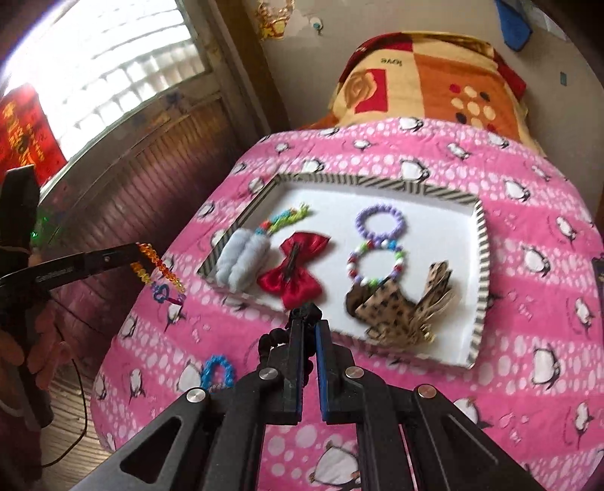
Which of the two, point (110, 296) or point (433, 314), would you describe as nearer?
point (433, 314)

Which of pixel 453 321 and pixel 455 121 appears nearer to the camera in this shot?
pixel 453 321

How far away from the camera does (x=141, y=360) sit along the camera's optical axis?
10.53 inches

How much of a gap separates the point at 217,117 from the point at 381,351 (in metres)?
0.722

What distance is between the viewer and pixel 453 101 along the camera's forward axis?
1.123 ft

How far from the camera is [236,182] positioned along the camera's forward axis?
0.457 metres

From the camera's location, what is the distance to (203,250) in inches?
14.45

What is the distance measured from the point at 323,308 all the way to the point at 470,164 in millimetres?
357

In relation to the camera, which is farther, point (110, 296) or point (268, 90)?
point (268, 90)

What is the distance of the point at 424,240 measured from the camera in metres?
0.263

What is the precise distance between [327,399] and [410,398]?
0.096 ft

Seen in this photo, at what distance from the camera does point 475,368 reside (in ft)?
0.533

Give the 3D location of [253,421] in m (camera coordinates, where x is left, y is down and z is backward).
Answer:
(0.014, 0.044, -0.056)

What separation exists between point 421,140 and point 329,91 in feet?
1.544

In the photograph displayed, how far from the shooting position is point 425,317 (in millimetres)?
193

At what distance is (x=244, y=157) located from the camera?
0.531 metres

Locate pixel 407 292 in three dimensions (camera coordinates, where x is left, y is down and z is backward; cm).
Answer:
(-11.0, 2.6, -23.1)

